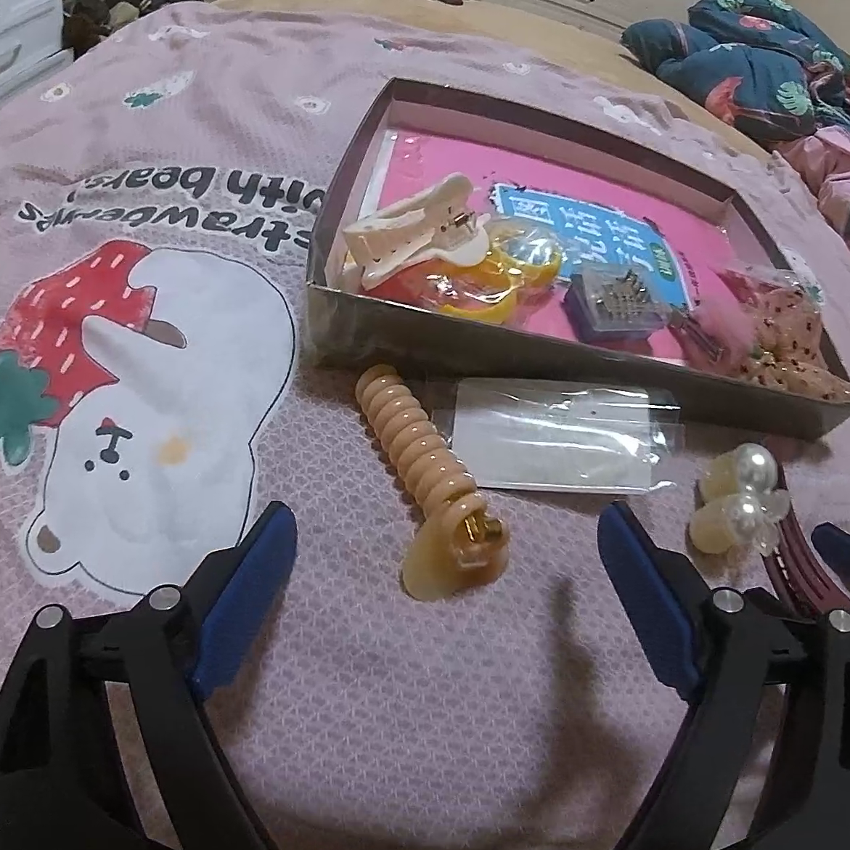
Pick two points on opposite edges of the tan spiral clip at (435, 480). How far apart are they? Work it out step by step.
Real span ≈ 6.3 cm
Endpoints: (414, 396), (463, 588)
Apparent span = √((463 − 414)² + (588 − 396)²) = 198 px
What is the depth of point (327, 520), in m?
0.127
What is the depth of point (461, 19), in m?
0.711
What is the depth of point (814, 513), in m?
0.174
